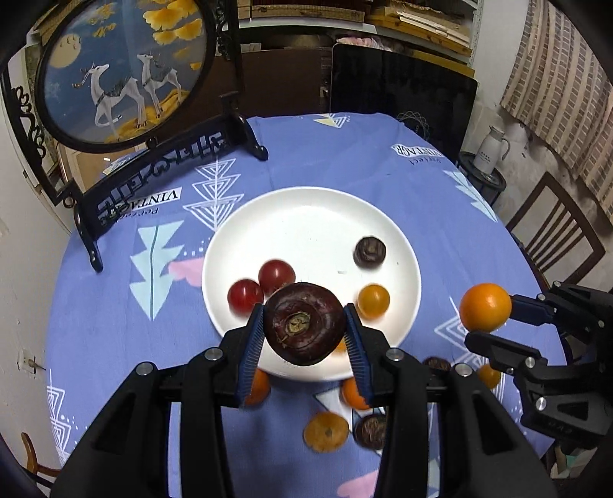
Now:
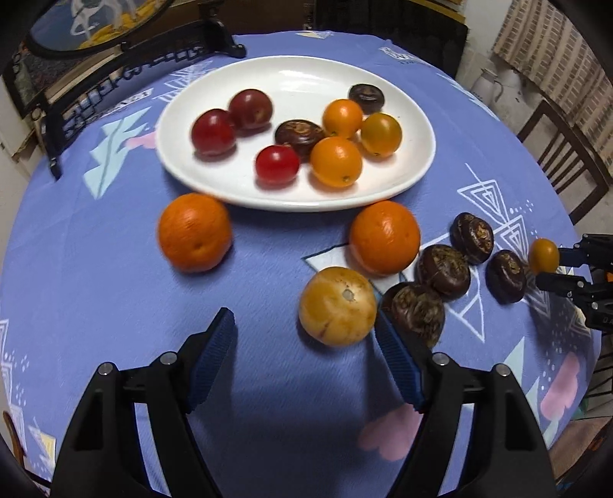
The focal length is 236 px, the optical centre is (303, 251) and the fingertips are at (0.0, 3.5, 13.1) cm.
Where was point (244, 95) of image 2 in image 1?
[272, 268]
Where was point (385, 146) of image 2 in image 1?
[376, 313]
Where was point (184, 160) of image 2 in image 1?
[226, 319]
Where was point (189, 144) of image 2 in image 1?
[228, 305]
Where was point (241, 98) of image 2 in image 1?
[270, 272]
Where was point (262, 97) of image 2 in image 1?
[287, 271]
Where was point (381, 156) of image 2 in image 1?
[373, 318]
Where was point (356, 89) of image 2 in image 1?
[363, 243]
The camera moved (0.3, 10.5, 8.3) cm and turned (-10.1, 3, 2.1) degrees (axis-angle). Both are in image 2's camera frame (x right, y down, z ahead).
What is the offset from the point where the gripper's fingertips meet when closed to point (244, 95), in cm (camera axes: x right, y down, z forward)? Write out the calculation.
Same point in image 1: (272, 268)
Lens distortion: too large to triangulate
Depth ≈ 15.9 cm
Right of the camera ≈ -4.8 cm
Down from the camera ≈ -12.9 cm
From the fingertips = (right, down, depth) − fingertips = (-4.8, -12.9, 15.9) − (0.0, 3.5, 13.1) = (-4.8, -16.4, 2.8) cm
Between the fingers? no
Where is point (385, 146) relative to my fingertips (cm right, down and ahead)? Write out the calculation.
Same point in image 1: (376, 313)
Lens distortion: too large to triangulate
Depth ≈ 16.5 cm
Right of the camera ≈ 6.5 cm
Down from the camera ≈ -8.3 cm
From the fingertips = (right, down, depth) − fingertips = (6.5, -8.3, 16.5) − (0.0, 3.5, 13.1) = (6.5, -11.8, 3.4) cm
Between the fingers? no
